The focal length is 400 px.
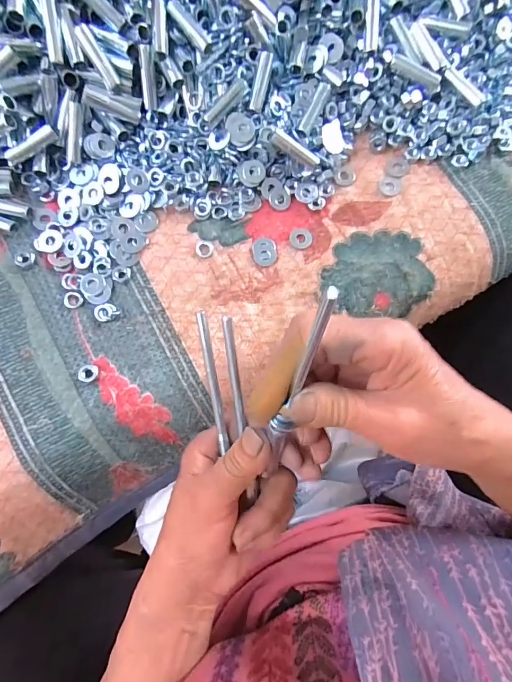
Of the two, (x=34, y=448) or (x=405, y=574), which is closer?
(x=405, y=574)

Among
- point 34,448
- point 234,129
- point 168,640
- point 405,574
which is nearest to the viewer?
point 405,574

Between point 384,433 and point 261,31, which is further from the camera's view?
point 261,31

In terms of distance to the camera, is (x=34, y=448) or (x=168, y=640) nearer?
(x=168, y=640)

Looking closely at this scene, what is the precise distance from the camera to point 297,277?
325mm

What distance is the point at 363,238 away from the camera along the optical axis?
333 millimetres

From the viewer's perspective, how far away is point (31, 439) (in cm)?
28.7

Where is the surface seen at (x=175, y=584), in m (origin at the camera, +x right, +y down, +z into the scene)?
(-0.047, 0.144, 0.233)

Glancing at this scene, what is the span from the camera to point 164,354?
0.306 metres

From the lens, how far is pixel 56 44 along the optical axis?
0.293m

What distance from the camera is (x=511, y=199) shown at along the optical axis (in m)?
0.335

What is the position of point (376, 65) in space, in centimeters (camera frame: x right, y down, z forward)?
(10.0, -22.9, 32.9)

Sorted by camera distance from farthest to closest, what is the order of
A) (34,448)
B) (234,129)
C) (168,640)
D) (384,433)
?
(234,129) → (34,448) → (168,640) → (384,433)

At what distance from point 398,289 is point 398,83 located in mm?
176

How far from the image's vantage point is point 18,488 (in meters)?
0.286

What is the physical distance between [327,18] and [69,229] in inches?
10.53

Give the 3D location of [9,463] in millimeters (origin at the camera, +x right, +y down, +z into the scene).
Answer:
(-176, 87, 283)

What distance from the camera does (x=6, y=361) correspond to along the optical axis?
0.295 meters

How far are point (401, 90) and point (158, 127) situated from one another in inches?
8.14

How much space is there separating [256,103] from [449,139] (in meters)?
0.168

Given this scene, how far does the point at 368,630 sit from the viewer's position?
0.668 feet

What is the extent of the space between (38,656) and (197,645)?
10.06 inches

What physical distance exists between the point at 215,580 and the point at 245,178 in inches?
11.60
